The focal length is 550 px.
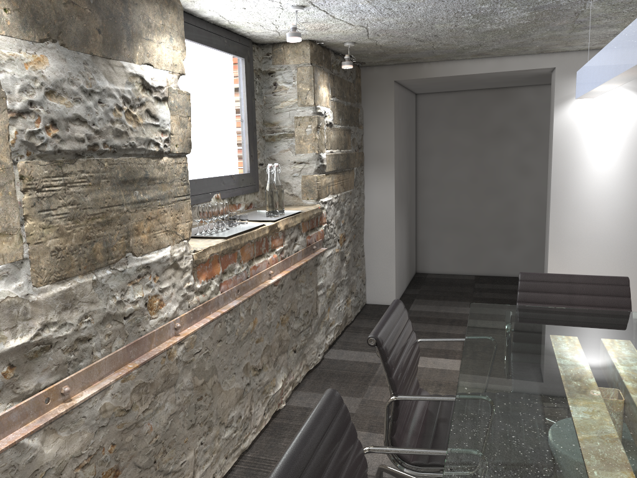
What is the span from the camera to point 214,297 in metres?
2.31

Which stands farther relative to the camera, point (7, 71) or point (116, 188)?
point (116, 188)

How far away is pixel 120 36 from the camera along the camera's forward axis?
5.73ft

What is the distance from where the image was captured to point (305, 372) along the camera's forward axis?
354 centimetres

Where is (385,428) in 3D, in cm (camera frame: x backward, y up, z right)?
(-180, -62, 22)

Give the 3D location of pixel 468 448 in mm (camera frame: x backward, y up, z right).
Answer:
(-1366, -518, 370)

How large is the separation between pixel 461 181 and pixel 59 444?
17.1 ft

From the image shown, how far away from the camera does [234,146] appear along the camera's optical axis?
338 cm

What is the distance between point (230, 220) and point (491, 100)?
4.08 meters

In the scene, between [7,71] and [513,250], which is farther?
[513,250]

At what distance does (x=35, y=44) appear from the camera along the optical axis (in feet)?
4.71

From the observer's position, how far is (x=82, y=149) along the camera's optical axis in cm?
158

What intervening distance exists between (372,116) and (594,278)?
2.78 meters

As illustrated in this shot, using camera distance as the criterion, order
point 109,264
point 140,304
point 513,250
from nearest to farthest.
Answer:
point 109,264 < point 140,304 < point 513,250

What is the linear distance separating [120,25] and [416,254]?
500 centimetres

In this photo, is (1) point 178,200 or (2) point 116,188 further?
(1) point 178,200

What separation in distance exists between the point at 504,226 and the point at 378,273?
5.83ft

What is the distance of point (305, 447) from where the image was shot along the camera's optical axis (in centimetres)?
117

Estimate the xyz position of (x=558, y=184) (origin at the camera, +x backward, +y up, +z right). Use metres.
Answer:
(-4.52, 0.45, 1.96)

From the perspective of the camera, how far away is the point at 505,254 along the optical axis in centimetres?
605

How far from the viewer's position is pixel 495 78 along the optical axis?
498 cm

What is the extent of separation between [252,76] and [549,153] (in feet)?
8.87

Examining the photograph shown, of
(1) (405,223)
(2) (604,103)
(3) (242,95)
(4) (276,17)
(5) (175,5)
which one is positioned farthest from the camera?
(1) (405,223)
